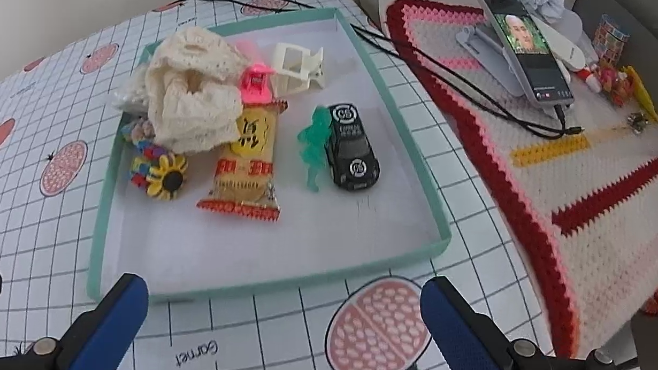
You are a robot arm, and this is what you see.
### Going by the photo, to move the cream knitted cloth seen at [190, 87] to where the black toy car is, would you go right or left?
Right.

### In the frame, is the black toy car to the right or to the left of the yellow flower?
Right.

### To get the cream knitted cloth seen at [190, 87] to the black toy car, which way does it have to go in the frame: down or up?
Down.

### Horizontal direction for moving the white plastic stand seen at [297, 68] to the cream knitted cloth seen at [190, 87]? (left/right)
Left.

### Does the black toy car have a width smaller than 7 centimeters? (Y/N)
Y.

### In the picture, would the black toy car be moved right or left to get to the snack packet?
Left.

